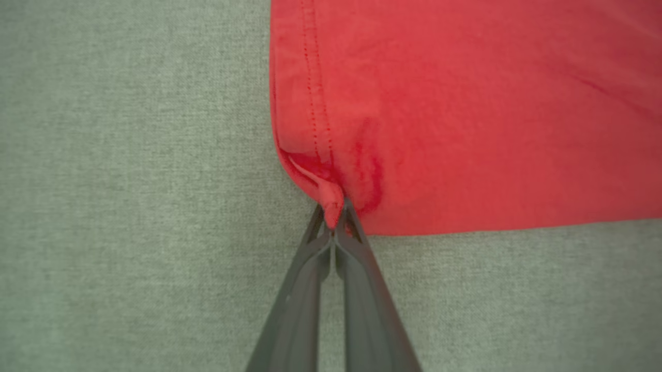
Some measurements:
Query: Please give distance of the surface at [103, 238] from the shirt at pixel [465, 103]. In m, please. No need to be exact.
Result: 0.15
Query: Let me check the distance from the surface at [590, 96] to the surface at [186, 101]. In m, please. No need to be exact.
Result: 0.17
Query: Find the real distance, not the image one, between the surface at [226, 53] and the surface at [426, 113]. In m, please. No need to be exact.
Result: 0.09
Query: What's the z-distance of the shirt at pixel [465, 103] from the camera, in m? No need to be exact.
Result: 0.10
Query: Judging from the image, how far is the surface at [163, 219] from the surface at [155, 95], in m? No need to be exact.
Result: 0.05
